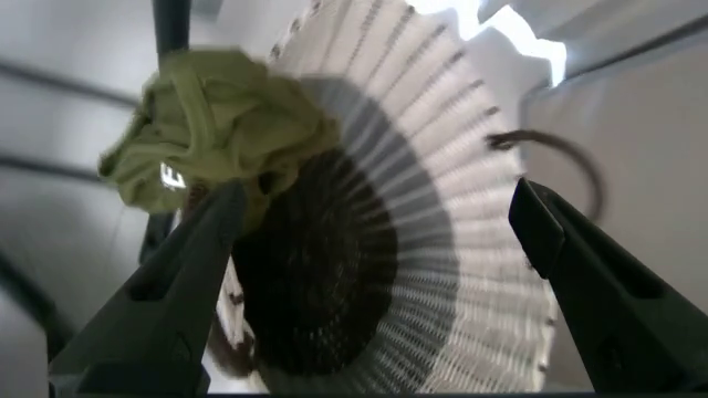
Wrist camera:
- depth reading for the point at column 422, row 351 (millimetres): 495
- range offset the point at column 378, row 164 behind the point at column 480, row 125 (millimetres): 199
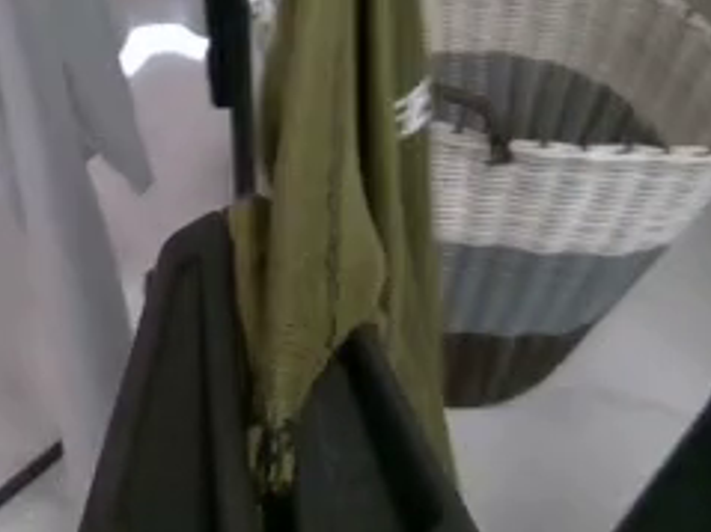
- depth reading for the point at column 182, row 191 (millimetres): 1524
- range offset the point at column 638, row 372 behind the point at column 632, row 57 (millimetres): 178
